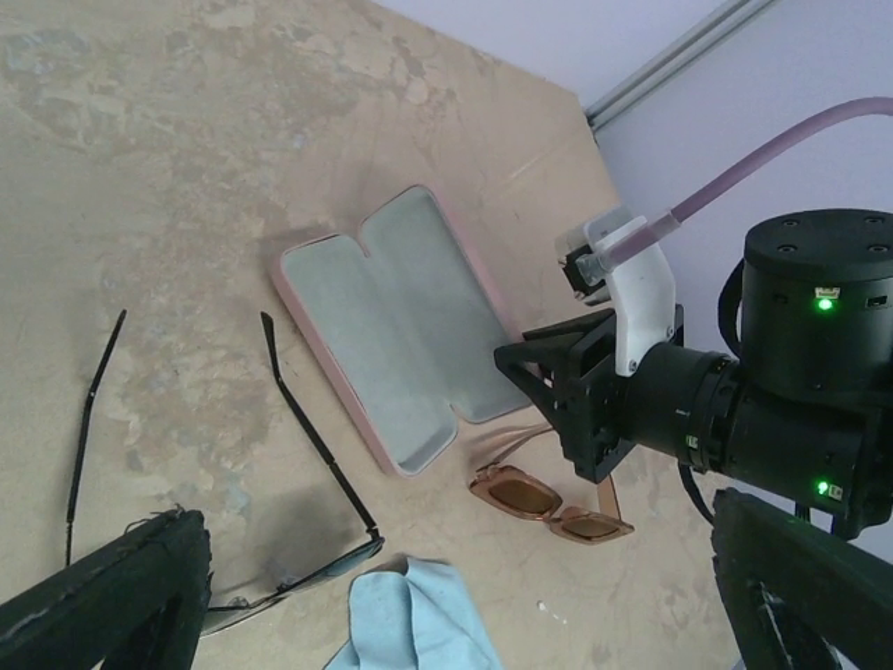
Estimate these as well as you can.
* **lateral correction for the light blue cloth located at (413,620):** Left 0.023 meters.
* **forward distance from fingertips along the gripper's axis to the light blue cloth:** 0.144 meters.
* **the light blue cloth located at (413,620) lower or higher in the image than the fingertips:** Lower.
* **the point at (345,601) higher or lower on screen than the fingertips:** Lower.
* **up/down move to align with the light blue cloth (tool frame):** Down 0.216 meters.
